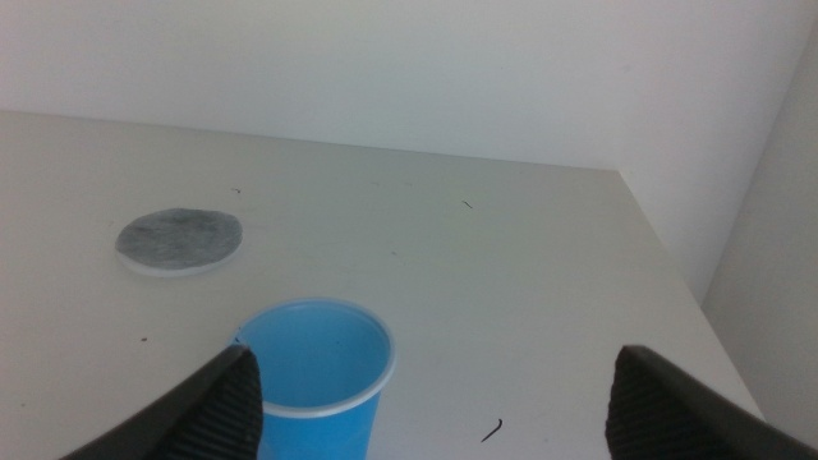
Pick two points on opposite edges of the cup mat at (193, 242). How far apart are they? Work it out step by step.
Physical span ≈ 9.0 cm
Edges: (115, 242), (240, 242)
Span in the image = 240 − 115 = 125 px
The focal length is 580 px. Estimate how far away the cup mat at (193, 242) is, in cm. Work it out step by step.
Distance = focal length × physical span ÷ span in the image = 580 × 9.0 ÷ 125 = 41.8 cm
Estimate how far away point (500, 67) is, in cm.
59.2
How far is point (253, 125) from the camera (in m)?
0.64
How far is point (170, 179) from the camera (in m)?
0.54
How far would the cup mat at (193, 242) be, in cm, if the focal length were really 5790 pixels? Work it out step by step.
Distance = focal length × physical span ÷ span in the image = 5790 × 9.0 ÷ 125 = 416.9 cm
